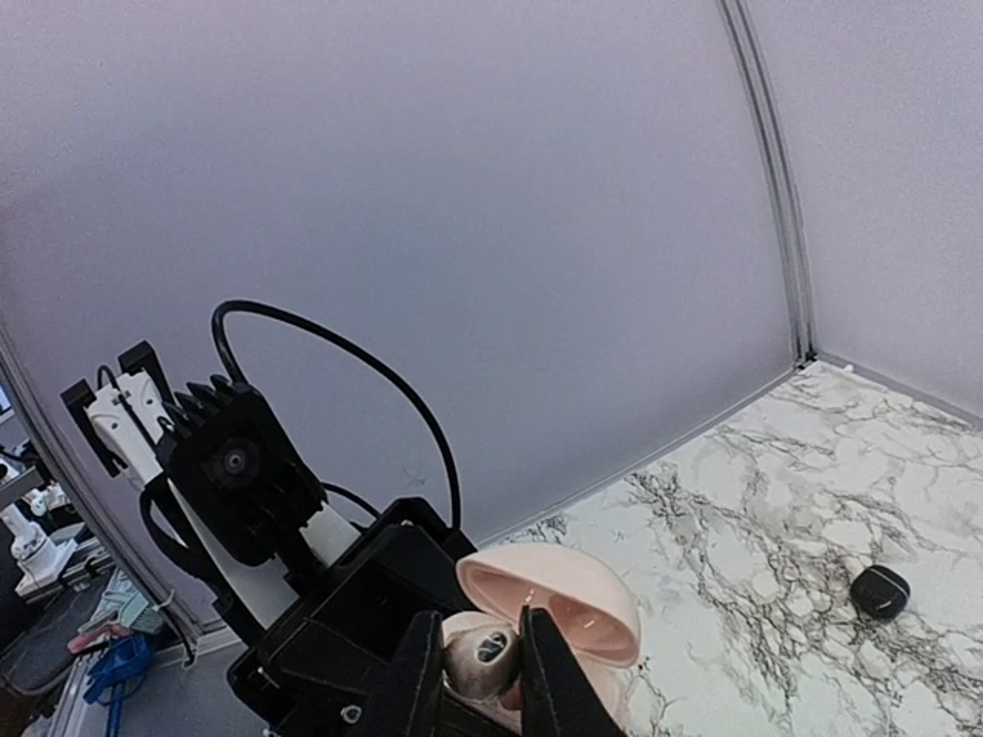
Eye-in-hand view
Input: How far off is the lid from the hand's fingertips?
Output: about 19 millimetres
